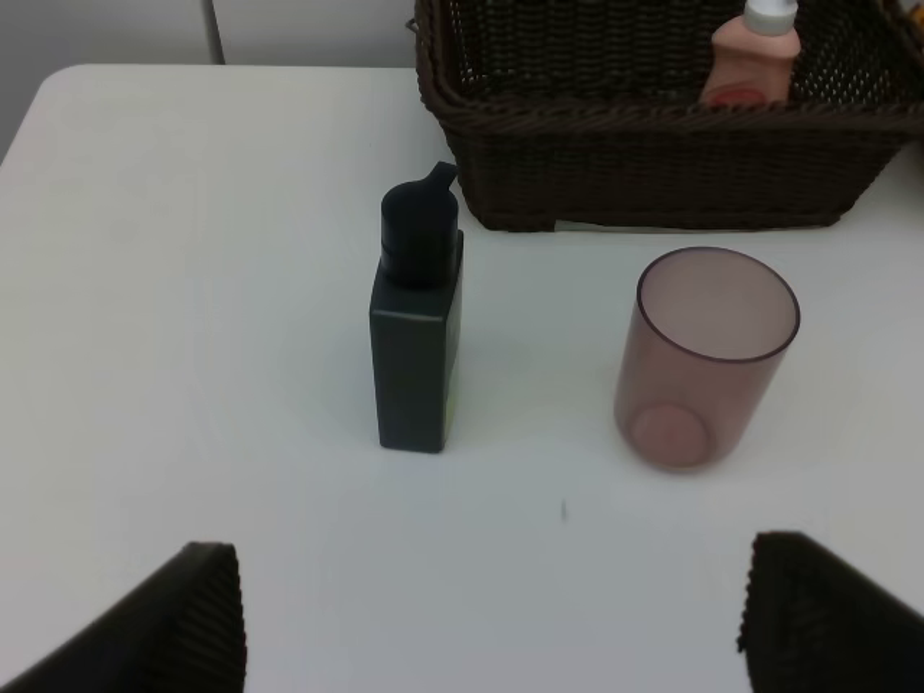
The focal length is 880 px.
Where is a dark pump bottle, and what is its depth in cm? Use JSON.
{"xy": [416, 348], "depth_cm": 37.7}
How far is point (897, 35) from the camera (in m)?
0.527
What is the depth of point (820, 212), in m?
0.540
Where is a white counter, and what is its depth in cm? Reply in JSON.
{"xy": [188, 218], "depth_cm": 55.3}
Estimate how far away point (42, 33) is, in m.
0.685
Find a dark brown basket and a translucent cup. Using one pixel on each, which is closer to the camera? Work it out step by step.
Dark brown basket: pixel (648, 159), depth ≈ 49.3 cm
Translucent cup: pixel (705, 360), depth ≈ 35.9 cm
Compare the depths: 35.9 < 49.3
Closer: translucent cup
